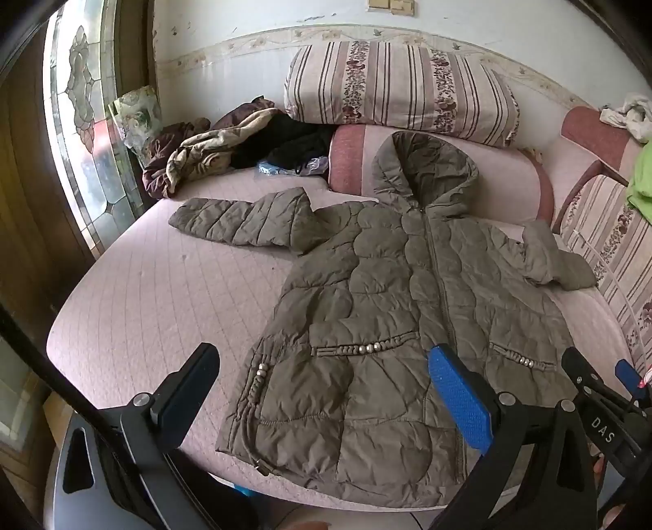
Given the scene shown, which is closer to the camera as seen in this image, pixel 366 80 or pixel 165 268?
pixel 165 268

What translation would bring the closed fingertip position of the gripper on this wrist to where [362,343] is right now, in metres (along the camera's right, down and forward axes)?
(0.047, 0.053, 0.168)

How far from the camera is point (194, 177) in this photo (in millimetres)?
731

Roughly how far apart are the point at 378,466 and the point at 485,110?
0.863m

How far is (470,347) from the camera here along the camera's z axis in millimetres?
290

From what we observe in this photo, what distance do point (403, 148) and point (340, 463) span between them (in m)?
0.657

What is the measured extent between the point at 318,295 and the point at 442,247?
290 millimetres

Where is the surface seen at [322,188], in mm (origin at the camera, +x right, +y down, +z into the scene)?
(-5, -253, 727)

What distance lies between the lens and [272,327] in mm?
317

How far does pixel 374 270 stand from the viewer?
0.396 meters

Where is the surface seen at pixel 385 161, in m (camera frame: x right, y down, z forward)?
(0.151, -0.276, 0.566)

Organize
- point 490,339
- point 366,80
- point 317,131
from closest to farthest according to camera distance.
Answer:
point 490,339, point 366,80, point 317,131

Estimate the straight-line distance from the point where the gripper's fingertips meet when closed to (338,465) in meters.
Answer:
0.160

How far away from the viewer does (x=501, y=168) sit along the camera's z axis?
59.8 centimetres

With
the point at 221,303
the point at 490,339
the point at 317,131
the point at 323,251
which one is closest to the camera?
the point at 490,339

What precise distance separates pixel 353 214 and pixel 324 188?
228 millimetres

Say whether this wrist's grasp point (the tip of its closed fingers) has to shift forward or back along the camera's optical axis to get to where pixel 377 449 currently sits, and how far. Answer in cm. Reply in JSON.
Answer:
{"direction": "forward", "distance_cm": 6.3}

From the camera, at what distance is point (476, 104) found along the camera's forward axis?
51.9 cm

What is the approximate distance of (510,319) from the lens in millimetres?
320

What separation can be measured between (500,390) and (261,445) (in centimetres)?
28.5

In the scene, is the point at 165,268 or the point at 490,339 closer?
the point at 490,339

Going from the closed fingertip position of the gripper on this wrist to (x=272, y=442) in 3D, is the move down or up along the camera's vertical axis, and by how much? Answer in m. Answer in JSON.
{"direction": "down", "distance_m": 0.133}

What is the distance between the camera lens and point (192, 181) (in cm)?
73.9

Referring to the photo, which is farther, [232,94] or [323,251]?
[232,94]

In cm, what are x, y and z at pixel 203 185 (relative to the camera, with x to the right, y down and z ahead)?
(-39.6, -28.8, 71.8)

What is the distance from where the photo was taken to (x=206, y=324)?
1.126 ft

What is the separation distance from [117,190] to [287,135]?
766mm
